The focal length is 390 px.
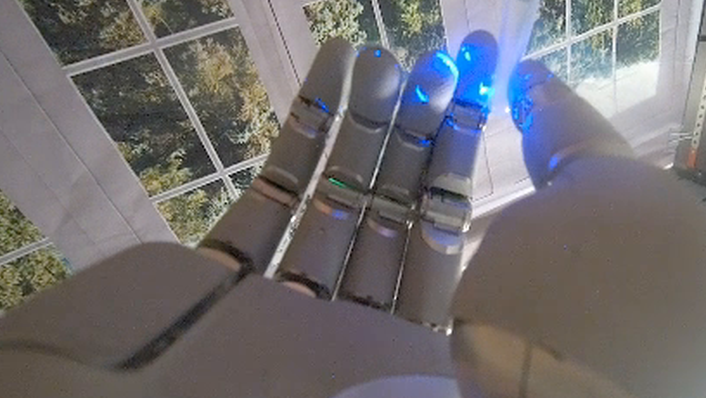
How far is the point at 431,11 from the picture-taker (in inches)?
26.52

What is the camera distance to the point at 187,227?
0.74 m

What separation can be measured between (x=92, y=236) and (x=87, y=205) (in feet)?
0.17

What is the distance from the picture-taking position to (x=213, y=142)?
0.69 m

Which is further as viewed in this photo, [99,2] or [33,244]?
[33,244]

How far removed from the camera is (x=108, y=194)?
687 millimetres

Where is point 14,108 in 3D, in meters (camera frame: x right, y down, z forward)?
(-0.438, -0.110, 0.616)

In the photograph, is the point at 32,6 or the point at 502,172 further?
the point at 502,172

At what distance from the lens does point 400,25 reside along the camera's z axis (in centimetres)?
67.3

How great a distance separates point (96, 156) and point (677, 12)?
118.0 cm

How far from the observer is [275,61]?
2.162 feet

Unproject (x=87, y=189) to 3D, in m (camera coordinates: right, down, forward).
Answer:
(-0.391, -0.012, 0.678)

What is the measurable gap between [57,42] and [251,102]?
0.779ft

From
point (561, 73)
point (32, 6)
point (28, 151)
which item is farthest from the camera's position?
point (561, 73)

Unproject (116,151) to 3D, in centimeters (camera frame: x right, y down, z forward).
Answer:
(-34.4, -6.5, 66.4)

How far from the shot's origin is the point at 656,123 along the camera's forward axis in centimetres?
89.3

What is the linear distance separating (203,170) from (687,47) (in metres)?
1.11

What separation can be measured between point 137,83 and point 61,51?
0.279ft

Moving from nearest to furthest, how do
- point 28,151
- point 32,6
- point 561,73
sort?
1. point 32,6
2. point 28,151
3. point 561,73

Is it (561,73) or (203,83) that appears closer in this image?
(203,83)

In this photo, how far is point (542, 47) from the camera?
0.74 m

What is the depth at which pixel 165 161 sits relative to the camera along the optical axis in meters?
0.69

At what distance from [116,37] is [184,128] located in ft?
0.44
